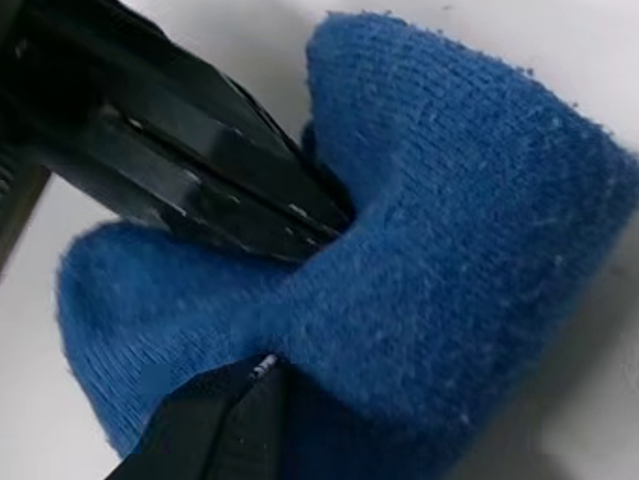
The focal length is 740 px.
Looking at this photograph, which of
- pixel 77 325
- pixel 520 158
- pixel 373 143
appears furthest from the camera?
pixel 77 325

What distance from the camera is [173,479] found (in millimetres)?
69

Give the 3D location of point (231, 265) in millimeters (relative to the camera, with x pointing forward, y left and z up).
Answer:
(129, 15, -5)

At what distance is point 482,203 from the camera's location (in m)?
0.092

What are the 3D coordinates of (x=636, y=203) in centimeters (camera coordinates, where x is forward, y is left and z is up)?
(9.6, -4.3, 0.5)

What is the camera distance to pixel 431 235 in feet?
0.310

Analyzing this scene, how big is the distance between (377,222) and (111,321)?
55 mm

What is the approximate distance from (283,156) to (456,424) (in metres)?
0.053

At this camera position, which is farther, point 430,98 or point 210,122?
point 210,122

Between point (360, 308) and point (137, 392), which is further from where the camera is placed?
point (137, 392)

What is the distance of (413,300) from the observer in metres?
0.094

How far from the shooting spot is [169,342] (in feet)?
0.390

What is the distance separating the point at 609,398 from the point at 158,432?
0.060m

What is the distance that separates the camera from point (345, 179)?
12.1 cm

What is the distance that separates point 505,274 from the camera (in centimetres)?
9.1

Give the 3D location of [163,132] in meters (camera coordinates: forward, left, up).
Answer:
(0.131, 0.026, 0.018)

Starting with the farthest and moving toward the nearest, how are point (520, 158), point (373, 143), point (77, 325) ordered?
point (77, 325) > point (373, 143) > point (520, 158)

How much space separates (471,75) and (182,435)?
59 millimetres

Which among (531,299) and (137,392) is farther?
(137,392)

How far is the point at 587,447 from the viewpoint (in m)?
0.096

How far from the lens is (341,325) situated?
9.9 cm

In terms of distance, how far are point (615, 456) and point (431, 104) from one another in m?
0.054
